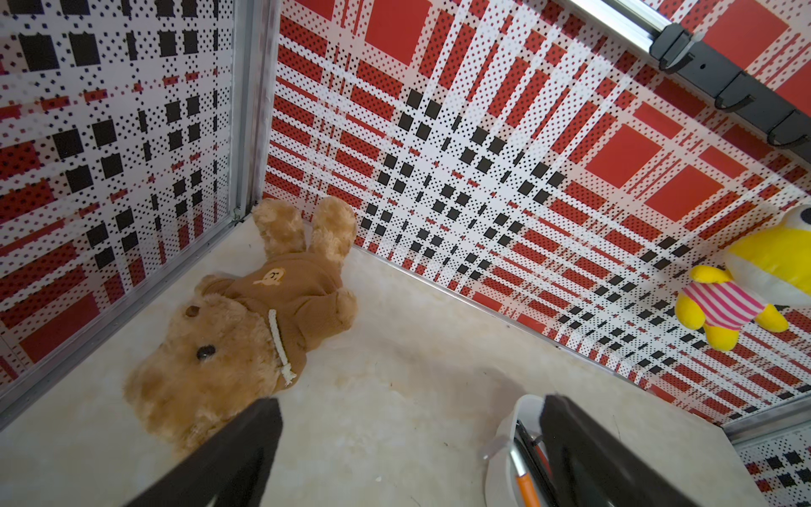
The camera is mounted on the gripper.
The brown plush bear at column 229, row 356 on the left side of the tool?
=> yes
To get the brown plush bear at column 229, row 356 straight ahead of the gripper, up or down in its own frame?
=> down
